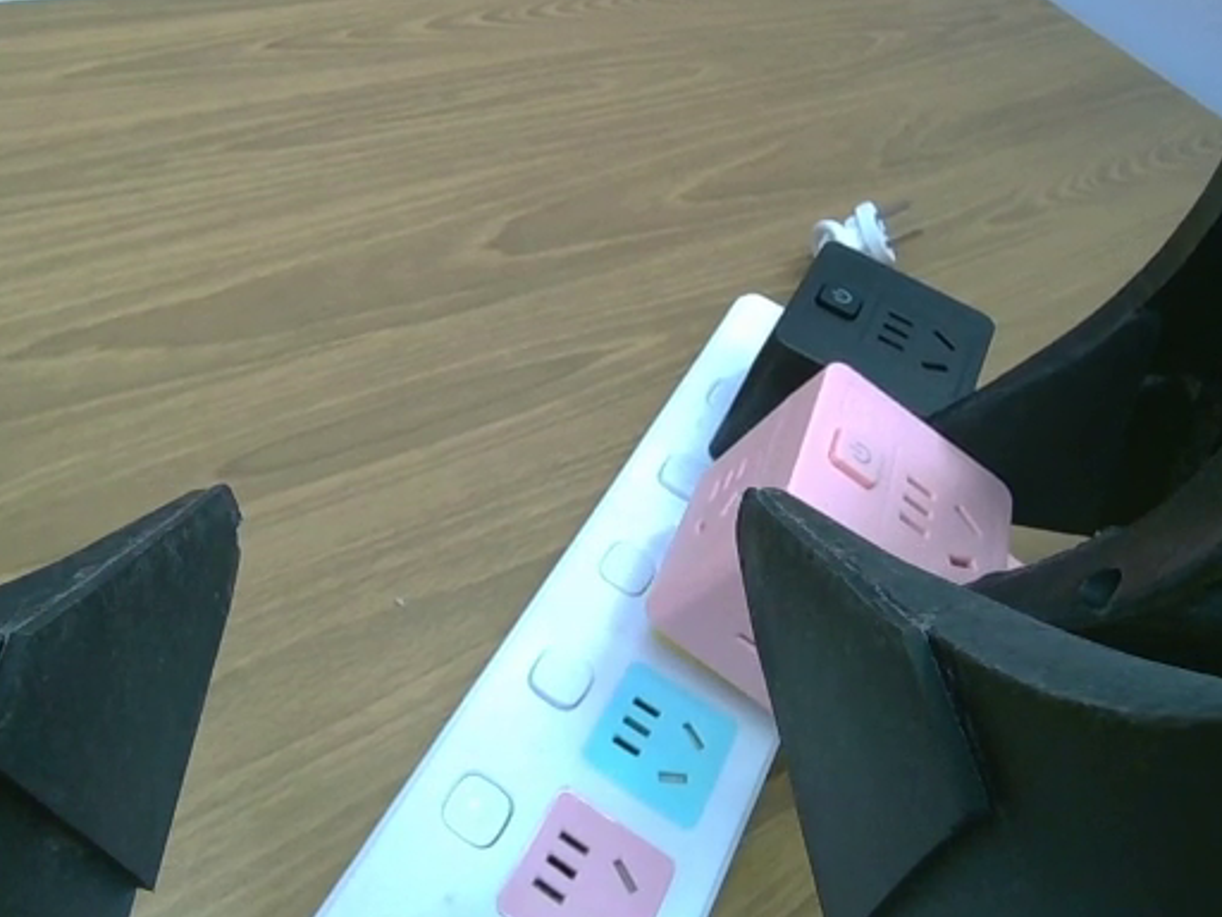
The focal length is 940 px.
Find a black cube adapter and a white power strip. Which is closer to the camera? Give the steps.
Black cube adapter: at (860, 314), depth ~ 28.1 cm
White power strip: at (569, 822), depth ~ 22.8 cm
Depths: 22.8 < 28.1
Closer to the camera: white power strip
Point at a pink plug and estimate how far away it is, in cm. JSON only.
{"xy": [838, 445], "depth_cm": 21.3}
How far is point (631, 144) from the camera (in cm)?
47.2
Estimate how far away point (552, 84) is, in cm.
49.5
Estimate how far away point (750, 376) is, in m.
0.28
